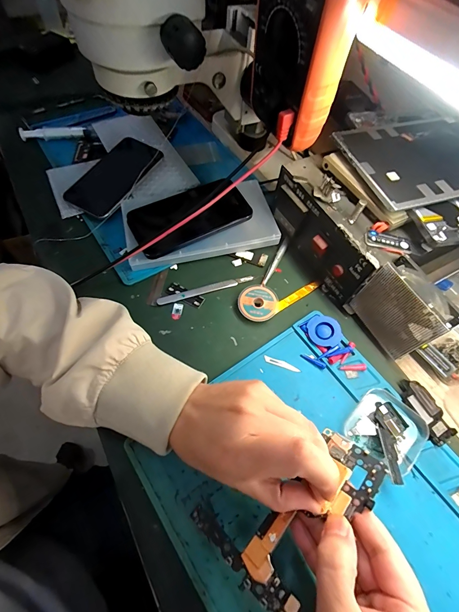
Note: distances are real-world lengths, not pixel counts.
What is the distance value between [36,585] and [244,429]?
284mm

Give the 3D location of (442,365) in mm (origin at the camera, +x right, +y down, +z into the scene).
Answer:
(227, 64, 324)

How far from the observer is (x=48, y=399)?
0.789 feet

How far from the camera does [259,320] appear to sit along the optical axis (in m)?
0.346

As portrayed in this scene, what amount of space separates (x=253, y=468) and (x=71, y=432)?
947 mm

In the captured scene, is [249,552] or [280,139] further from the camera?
[280,139]

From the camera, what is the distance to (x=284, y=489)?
21.4 cm

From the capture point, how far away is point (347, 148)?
1.085ft

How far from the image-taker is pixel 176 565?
0.775ft

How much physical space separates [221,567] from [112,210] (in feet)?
1.285

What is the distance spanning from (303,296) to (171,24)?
291 millimetres

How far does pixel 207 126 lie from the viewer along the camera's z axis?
1.739ft

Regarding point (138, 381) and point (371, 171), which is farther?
point (371, 171)

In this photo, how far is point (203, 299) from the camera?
1.175ft

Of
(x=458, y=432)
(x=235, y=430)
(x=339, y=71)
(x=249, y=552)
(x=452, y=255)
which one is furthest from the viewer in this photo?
(x=452, y=255)

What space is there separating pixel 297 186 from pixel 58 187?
0.313 metres

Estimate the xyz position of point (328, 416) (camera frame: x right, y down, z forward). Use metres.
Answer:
(0.098, 0.109, 0.300)

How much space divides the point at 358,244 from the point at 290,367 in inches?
5.66

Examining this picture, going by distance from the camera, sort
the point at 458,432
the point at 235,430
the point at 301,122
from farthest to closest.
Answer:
the point at 458,432 → the point at 301,122 → the point at 235,430

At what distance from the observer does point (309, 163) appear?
0.359 m

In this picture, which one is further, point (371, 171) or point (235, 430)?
point (371, 171)

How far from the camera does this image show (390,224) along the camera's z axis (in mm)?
303

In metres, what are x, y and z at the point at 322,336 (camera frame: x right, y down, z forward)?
(0.102, 0.033, 0.333)
